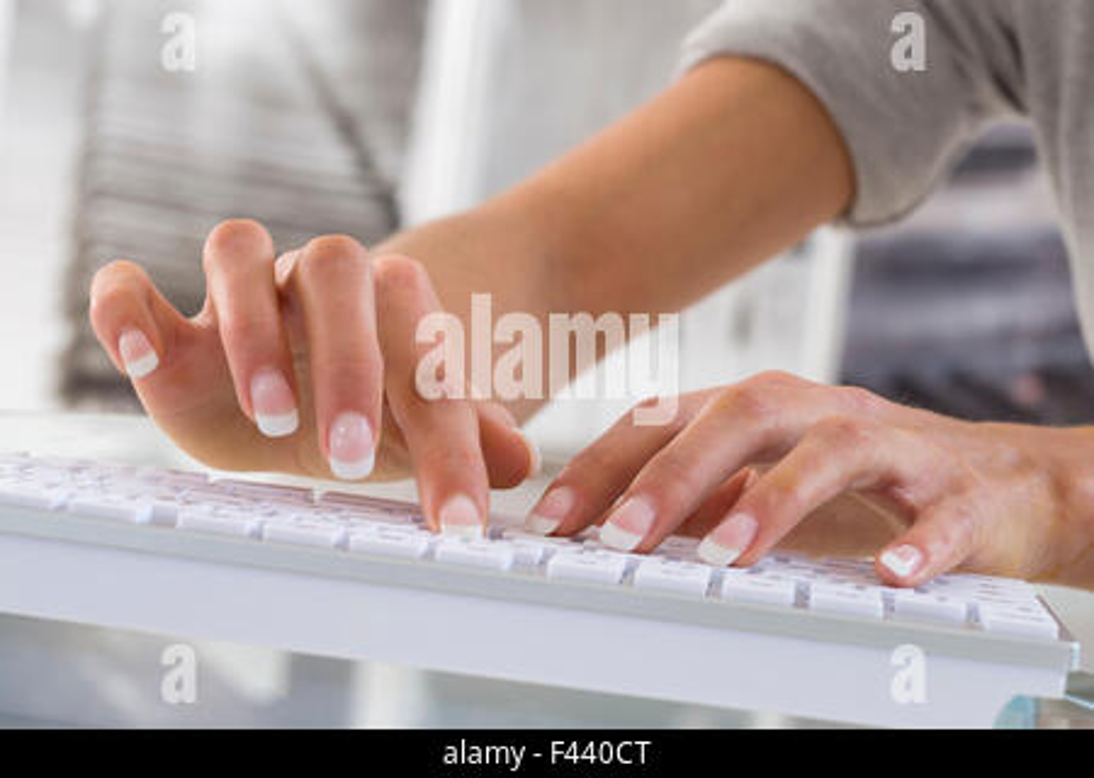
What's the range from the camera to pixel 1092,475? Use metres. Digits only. 0.507
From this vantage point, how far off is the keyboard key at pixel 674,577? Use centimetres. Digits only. 36.7
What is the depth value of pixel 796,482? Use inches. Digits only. 16.7
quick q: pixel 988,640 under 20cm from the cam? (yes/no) no
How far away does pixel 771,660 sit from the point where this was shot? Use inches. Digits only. 13.8
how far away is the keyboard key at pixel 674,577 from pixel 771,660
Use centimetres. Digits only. 2.7
